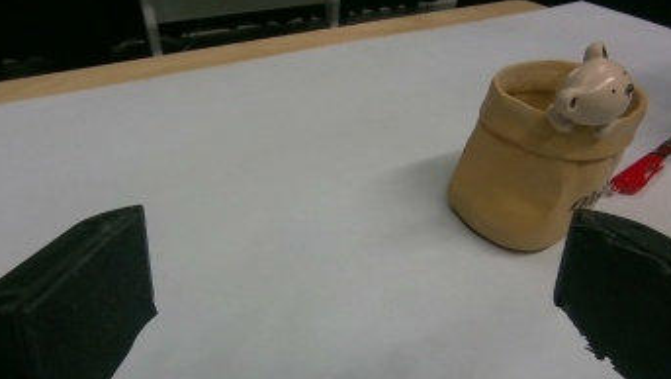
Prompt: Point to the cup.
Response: (x=533, y=157)

